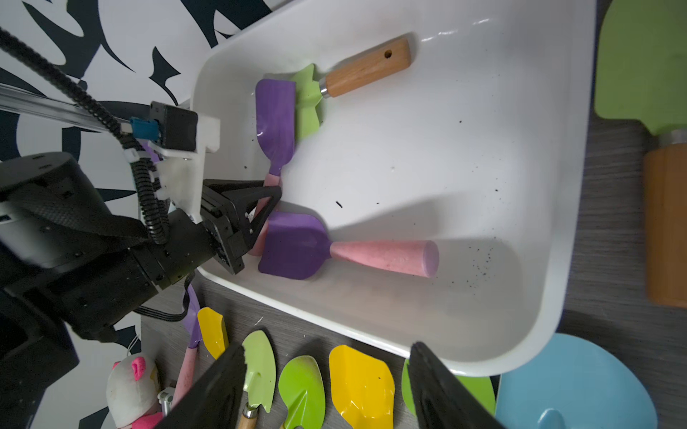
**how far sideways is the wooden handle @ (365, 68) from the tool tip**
From here, 3.0 centimetres to the right.

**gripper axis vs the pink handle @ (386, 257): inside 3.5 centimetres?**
Nope.

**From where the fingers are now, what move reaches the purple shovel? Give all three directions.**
It needs 6.7 centimetres to the left, 5.6 centimetres up and 24.0 centimetres forward.

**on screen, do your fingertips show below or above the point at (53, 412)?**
In the photo, the fingertips are above the point at (53, 412).

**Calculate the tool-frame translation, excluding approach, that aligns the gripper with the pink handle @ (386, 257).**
The sideways and vertical offset from the gripper's axis to the pink handle @ (386, 257) is 4.7 centimetres to the right and 3.5 centimetres down.

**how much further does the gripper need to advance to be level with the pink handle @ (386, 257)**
11.0 centimetres ahead.

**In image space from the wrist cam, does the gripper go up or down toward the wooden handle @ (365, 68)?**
Needs to go up.

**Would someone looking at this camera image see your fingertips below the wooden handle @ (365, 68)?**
Yep.

